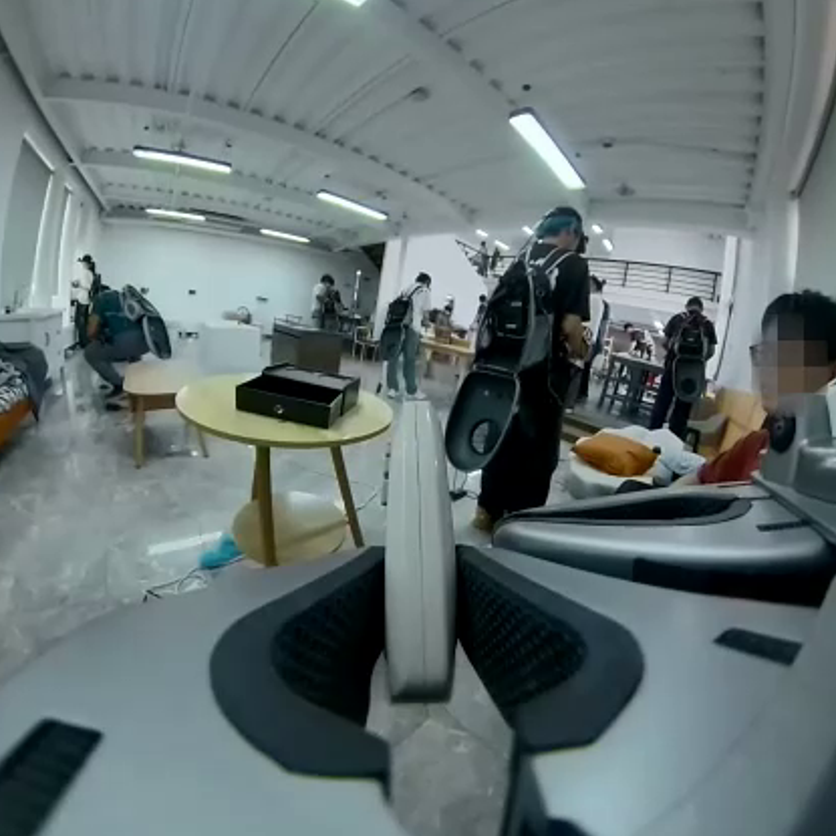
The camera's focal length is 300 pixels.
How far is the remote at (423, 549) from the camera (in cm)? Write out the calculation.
Physical span ≈ 2.1 cm
Endpoints: (385, 549), (454, 549)
Apparent span = 454 - 385 = 69 px
Distance = focal length * physical span / apparent span = 300 * 2.1 / 69 = 9.1 cm
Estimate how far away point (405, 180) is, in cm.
370.3
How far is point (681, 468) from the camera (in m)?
1.21
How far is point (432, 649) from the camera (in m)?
0.07
